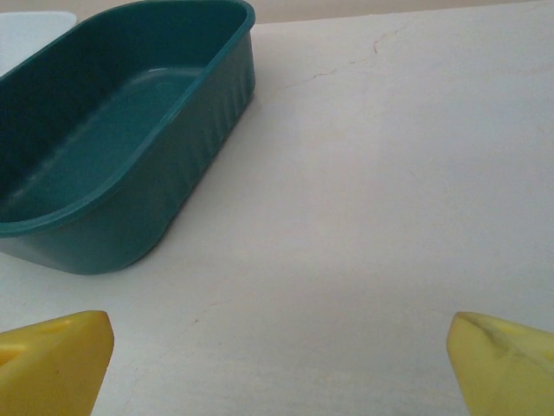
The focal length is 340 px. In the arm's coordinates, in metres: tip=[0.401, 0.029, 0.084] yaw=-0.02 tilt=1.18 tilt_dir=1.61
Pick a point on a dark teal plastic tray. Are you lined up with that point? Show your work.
Dark teal plastic tray: pixel (119, 113)
Where the gripper would land if lowered vertically: (301, 390)
Offset right in the image: about -0.155 m
Offset up in the image: about 0.229 m
Image right, in the arm's axes = (cos(yaw), sin(yaw)) = (cos(-0.02), sin(-0.02)) = (1.000, -0.020)
Image up, in the arm's axes = (-sin(yaw), cos(yaw)) = (0.020, 1.000)
Move = offset right * image right + offset up * image up = -0.155 * (1.000, -0.020) + 0.229 * (0.020, 1.000) = (-0.150, 0.232) m
Goal = tip + move = (0.401, 0.029) + (-0.150, 0.232) = (0.251, 0.261) m
Length of the move = sqrt((-0.150)^2 + 0.232^2) = 0.276 m
Lined up (within 0.02 m)? 0.276 >= 0.02, so no
